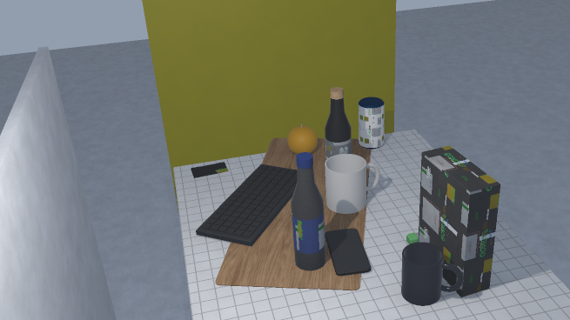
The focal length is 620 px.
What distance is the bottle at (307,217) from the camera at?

1.13m

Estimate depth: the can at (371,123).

1.57m

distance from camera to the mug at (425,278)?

1.05m

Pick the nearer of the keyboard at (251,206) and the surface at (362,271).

the surface at (362,271)

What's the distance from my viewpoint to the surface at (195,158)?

1.81m

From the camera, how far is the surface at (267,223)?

1.32m

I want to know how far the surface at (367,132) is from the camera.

1.59m

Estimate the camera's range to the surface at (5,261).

0.86m

